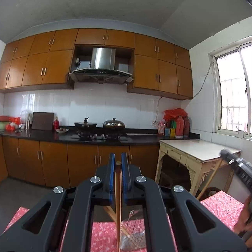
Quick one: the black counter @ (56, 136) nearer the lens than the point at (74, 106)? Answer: Yep.
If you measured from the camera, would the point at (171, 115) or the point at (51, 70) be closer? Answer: point at (51, 70)
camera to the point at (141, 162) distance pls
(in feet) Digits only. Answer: 4.9
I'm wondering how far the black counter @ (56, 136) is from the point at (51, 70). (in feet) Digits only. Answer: 3.0
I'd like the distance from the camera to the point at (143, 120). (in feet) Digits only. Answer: 6.7
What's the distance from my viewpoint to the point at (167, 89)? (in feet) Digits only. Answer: 5.5
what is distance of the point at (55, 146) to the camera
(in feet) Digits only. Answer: 4.0
